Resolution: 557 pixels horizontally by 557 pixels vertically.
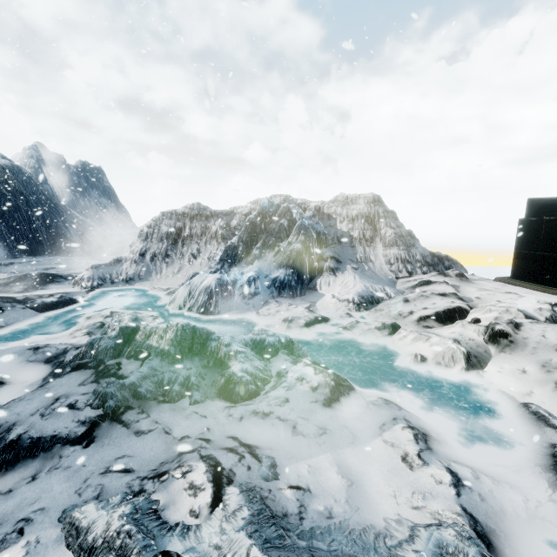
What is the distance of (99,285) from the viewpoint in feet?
52.0

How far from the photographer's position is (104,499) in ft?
10.7

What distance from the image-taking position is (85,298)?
13688mm

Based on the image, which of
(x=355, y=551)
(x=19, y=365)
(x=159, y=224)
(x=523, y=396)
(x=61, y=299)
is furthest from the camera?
(x=159, y=224)

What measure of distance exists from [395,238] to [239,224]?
10551mm

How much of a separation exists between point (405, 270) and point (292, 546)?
1430 cm

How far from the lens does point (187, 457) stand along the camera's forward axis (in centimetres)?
381

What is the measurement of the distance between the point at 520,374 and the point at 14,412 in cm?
989

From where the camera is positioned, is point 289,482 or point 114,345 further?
point 114,345

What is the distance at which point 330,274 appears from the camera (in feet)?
47.0

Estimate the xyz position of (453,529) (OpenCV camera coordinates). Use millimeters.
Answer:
(1878, 2689, 2982)

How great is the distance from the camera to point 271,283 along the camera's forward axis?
13305 mm

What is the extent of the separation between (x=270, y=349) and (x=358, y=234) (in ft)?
38.8

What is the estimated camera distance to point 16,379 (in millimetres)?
6316

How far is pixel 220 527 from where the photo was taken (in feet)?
9.31

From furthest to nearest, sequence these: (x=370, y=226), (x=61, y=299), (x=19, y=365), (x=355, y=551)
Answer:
(x=370, y=226)
(x=61, y=299)
(x=19, y=365)
(x=355, y=551)

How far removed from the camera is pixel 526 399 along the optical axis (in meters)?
5.46

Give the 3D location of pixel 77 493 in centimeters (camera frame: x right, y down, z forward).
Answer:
(-247, 263, 341)

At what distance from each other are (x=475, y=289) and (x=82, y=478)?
13.3 meters

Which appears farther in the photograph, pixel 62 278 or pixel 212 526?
pixel 62 278

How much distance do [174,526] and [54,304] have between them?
12141 mm

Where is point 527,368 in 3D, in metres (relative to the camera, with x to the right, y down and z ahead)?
(5.47, 1.98, 6.11)

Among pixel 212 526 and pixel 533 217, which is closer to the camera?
pixel 212 526
